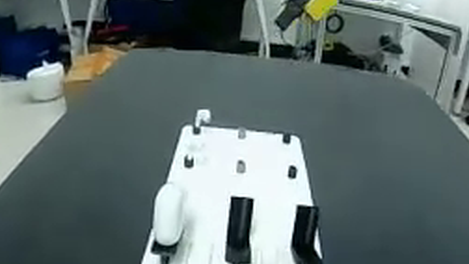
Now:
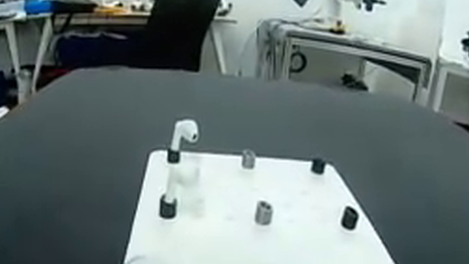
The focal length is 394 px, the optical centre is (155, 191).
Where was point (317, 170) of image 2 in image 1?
[286, 140]
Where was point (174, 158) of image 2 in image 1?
[196, 131]
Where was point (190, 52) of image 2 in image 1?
[233, 12]
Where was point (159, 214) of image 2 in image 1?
[183, 165]
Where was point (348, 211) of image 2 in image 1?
[291, 168]
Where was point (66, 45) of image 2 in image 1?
[115, 4]
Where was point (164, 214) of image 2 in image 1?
[186, 165]
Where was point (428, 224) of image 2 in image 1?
[355, 180]
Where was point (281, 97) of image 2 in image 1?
[286, 79]
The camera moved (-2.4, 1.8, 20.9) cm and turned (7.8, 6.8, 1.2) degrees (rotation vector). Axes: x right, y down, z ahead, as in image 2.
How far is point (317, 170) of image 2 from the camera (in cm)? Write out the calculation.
In image 1: (286, 140)
Lens distortion: too large to triangulate
Estimated depth ≈ 30.3 cm
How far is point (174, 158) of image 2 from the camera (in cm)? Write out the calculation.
In image 1: (196, 131)
Lens distortion: small
Without the rotation = (196, 131) rotated by (-7.8, -6.8, -1.2) degrees = (148, 185)
Shift in y = 185 - 158 = 27 px
Pixels from centre = 185 - 191 = -6 px
Depth = (focal length × move down - pixels from centre × move ahead) / shift = (394 × 1.8 - (-6) × 20.9) / 27 = (709.2 - (-125.4)) / 27 = 834.6 / 27 = 30.9 cm
